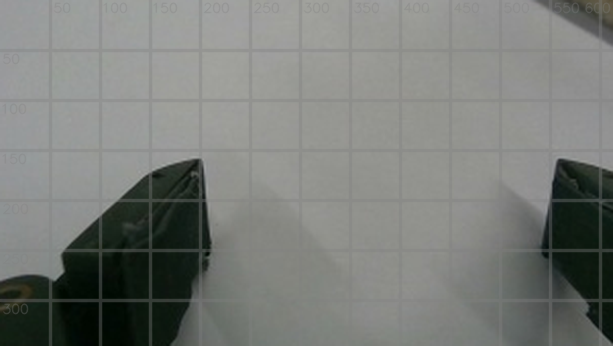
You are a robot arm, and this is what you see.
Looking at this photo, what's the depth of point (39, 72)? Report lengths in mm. 136
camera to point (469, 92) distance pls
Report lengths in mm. 120
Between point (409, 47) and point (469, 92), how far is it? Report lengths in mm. 23
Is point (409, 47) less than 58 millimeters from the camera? No.
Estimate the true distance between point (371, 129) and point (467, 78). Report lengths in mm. 33
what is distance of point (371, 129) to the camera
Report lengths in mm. 118
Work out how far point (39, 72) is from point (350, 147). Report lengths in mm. 96
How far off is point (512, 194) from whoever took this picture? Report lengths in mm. 106
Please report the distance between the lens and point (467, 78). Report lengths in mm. 122
